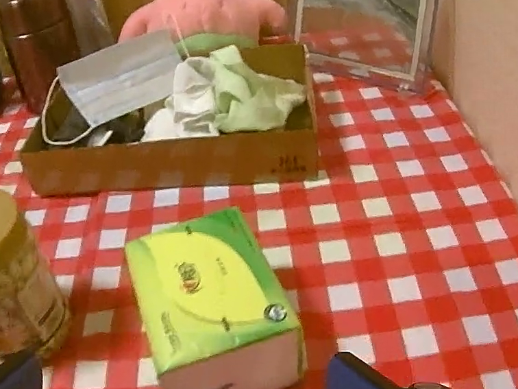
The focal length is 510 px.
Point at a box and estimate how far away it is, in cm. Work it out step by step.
Location: (221, 326)
Edges: (146, 335), (283, 291)
Span in pixels = √((283 - 146)² + (335 - 291)²) = 144 px
Real span ≈ 9.5 cm
Distance from the camera = focal length · real span / span in pixels = 510 · 9.5 / 144 = 33.6 cm
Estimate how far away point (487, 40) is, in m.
0.48
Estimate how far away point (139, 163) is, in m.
0.55
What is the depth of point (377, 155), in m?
0.55
